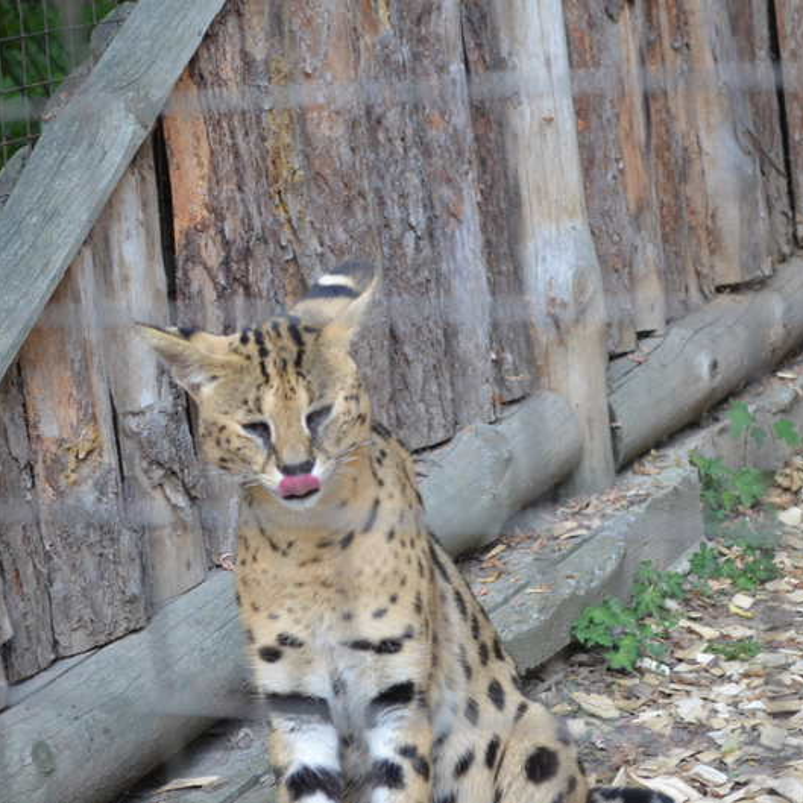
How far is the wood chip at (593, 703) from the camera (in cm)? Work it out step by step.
Endpoints: (571, 696), (620, 713)
True span ≈ 13.7 cm
Span in the image = sqrt((620 - 571)^2 + (713 - 696)^2) = 52 px
Focal length ≈ 1220 px
Distance = focal length * true span / span in the image = 1220 * 13.7 / 52 = 321.4 cm
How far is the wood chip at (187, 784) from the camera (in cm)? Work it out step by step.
Endpoints: (158, 788), (221, 780)
True span ≈ 14.6 cm
Span in the image = sqrt((221 - 158)^2 + (788 - 780)^2) = 64 px
Distance = focal length * true span / span in the image = 1220 * 14.6 / 64 = 278.3 cm
